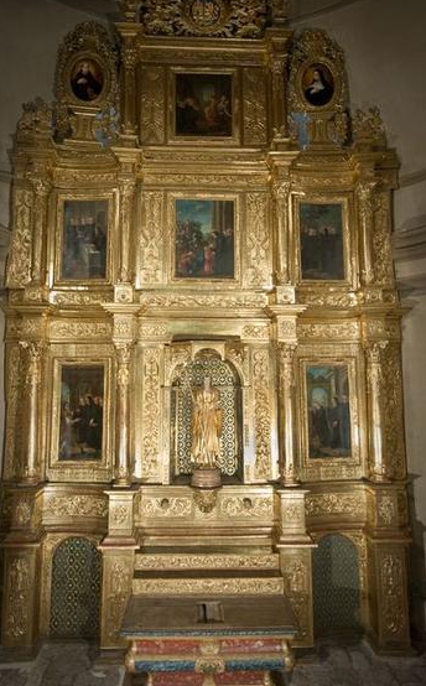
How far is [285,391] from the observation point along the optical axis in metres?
8.01

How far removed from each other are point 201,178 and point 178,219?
2.68 feet

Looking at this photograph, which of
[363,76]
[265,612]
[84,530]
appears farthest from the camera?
[363,76]

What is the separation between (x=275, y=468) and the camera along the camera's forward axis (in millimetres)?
8157

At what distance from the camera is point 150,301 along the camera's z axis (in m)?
8.35

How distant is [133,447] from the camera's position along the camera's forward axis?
8035 mm

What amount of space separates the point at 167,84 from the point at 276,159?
8.37 feet

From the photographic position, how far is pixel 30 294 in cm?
793

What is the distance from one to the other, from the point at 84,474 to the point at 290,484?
3269 millimetres

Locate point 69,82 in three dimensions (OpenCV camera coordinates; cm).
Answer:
(-260, -473, 907)

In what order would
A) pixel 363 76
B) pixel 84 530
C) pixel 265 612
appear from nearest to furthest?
pixel 265 612 → pixel 84 530 → pixel 363 76

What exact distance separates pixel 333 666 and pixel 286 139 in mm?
8081

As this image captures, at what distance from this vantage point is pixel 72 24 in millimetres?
9218

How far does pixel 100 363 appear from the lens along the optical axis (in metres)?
8.29

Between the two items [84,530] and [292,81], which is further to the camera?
[292,81]

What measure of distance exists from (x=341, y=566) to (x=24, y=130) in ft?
29.2

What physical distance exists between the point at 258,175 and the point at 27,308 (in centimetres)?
449

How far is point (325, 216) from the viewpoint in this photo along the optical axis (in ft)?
29.0

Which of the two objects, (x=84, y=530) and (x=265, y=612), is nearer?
(x=265, y=612)

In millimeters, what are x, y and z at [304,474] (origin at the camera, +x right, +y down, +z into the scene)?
(1481, 2149, 8170)

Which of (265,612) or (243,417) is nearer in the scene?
(265,612)

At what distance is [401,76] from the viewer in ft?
28.9

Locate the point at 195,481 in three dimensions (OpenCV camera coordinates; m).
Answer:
(-0.28, 2.12, 7.69)
